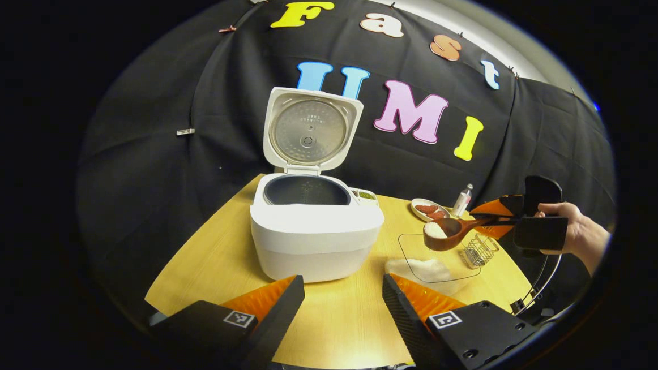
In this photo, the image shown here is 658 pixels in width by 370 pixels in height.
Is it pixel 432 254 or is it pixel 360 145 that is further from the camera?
pixel 360 145

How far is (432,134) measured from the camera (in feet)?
2.641

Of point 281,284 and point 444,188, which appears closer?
point 281,284

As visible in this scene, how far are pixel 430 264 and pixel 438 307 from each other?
0.440m

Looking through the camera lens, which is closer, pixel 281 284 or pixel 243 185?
pixel 281 284

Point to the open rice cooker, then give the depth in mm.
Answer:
[316, 228], 259 mm

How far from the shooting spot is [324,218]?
0.915ft

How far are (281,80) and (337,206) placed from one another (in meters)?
0.800

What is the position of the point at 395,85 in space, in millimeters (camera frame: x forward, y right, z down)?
(725, 314, -570)

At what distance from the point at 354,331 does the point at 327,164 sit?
49.6 centimetres

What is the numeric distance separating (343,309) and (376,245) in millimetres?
264

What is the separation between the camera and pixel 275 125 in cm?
44.4

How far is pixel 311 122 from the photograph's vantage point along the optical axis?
461 millimetres

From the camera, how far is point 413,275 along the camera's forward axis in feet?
1.225

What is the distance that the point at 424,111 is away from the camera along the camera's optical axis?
763mm

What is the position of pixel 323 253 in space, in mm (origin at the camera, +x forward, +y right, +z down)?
(284, -11, 131)

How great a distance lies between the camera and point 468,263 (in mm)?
410

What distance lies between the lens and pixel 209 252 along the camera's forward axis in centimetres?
35.3

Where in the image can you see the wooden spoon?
(451,233)
